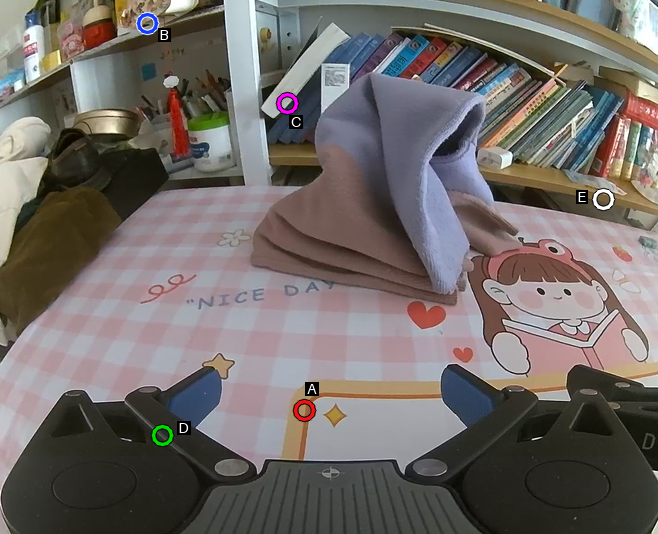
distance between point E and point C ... 0.55 m
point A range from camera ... 0.21 m
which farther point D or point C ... point C
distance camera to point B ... 0.40 m
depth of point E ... 0.45 m
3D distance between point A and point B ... 0.62 m
